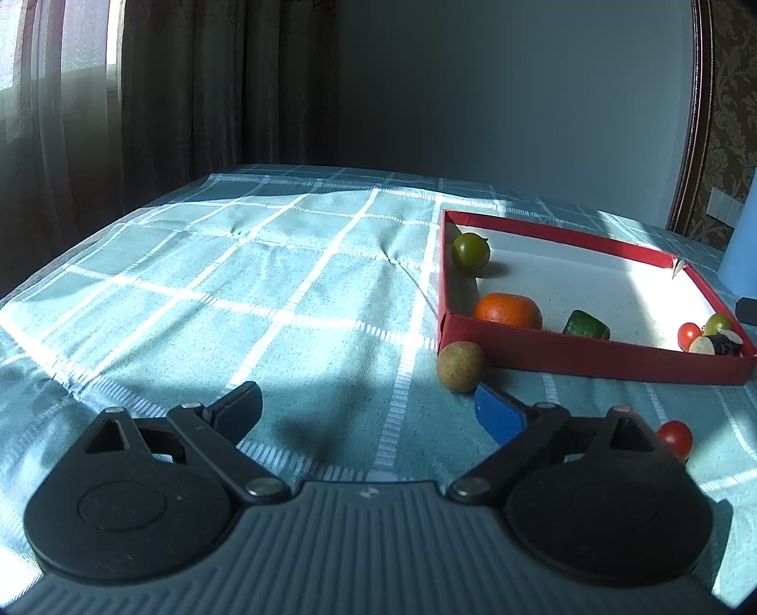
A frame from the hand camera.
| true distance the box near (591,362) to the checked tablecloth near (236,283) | 264 mm |
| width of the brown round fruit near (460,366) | 26 mm |
